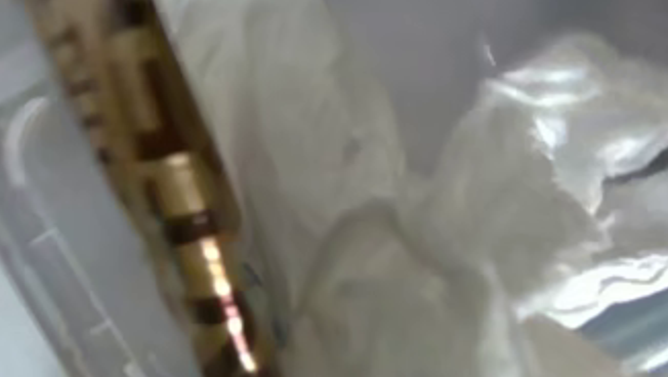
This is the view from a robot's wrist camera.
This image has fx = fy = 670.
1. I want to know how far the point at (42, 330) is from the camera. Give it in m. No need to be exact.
0.26 m
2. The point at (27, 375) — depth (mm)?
237 mm
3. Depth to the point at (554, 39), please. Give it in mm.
269 mm
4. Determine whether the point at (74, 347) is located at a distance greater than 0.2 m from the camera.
yes
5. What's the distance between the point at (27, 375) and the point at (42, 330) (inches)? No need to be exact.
1 in
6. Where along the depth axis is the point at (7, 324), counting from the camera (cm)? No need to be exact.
24 cm
